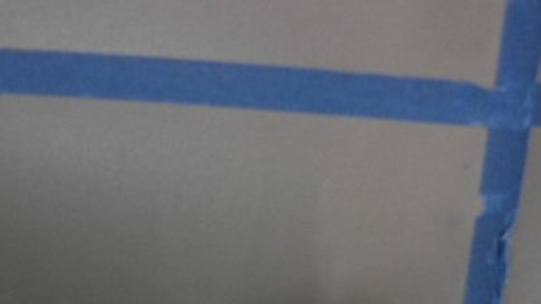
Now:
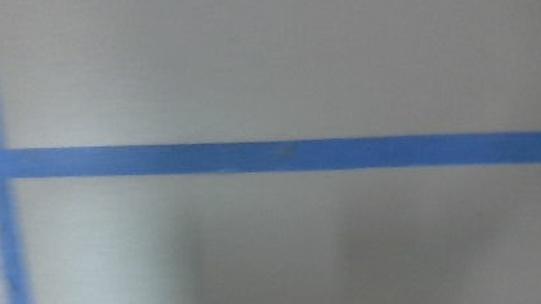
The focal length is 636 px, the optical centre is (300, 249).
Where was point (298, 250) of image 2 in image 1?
out of view
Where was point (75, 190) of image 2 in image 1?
out of view
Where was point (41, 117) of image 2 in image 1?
out of view
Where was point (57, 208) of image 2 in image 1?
out of view
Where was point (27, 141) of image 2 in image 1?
out of view
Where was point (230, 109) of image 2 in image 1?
out of view
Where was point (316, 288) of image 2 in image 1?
out of view
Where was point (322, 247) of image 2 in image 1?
out of view
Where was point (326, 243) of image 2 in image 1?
out of view
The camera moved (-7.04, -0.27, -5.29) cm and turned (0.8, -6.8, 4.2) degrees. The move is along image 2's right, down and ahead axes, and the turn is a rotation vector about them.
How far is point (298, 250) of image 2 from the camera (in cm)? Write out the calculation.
Same point in image 1: out of view, so can't triangulate
Estimated depth ≈ 21.1 cm
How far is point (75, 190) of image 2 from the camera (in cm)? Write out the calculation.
Same point in image 1: out of view, so can't triangulate
Estimated depth ≈ 21.3 cm
